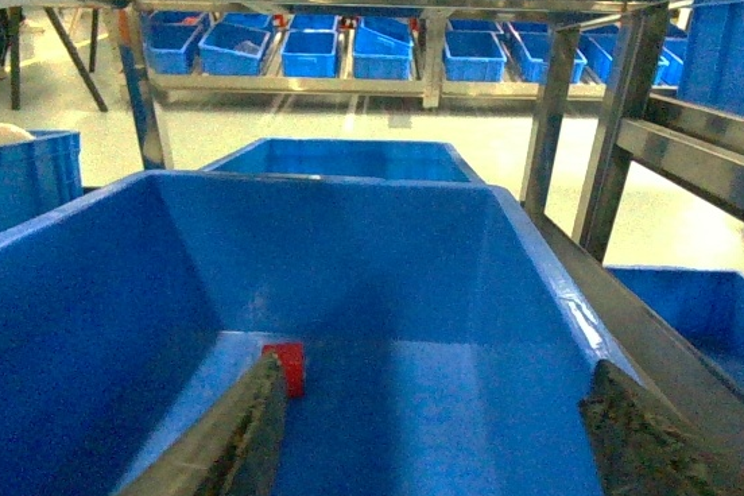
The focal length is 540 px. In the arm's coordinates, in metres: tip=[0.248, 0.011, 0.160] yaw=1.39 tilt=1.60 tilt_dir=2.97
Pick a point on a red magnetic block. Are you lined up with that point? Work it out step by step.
Red magnetic block: at (295, 378)
Going straight down, the gripper lands: below the image
Gap right in the image ≈ -0.087 m
Gap up in the image ≈ 0.276 m
Image right, in the arm's axes = (cos(yaw), sin(yaw)) = (cos(1.39), sin(1.39)) = (0.180, 0.984)
Image up, in the arm's axes = (-sin(yaw), cos(yaw)) = (-0.984, 0.180)
Move = gap right × image right + gap up × image up = -0.087 × (0.180, 0.984) + 0.276 × (-0.984, 0.180) = (-0.287, -0.036) m
New position = tip + move = (0.248, 0.011) + (-0.287, -0.036) = (-0.039, -0.025) m
Distance to move = √((-0.287)² + (-0.036)²) = 0.289 m
Lined up (within 0.02 m)? 0.289 ≥ 0.02, so no
